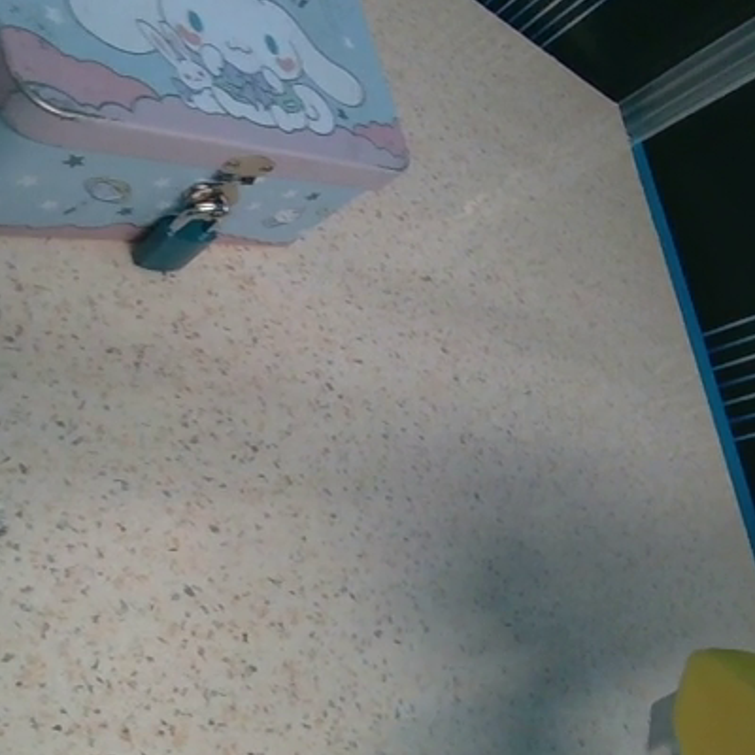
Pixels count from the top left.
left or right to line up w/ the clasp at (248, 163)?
left
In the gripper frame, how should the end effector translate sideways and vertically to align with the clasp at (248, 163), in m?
left 0.024 m / up 0.035 m
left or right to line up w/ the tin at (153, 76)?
left
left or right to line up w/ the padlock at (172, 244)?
left
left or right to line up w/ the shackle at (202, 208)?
left
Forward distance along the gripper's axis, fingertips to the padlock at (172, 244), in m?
0.213 m
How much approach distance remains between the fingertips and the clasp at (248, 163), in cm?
19.9 cm
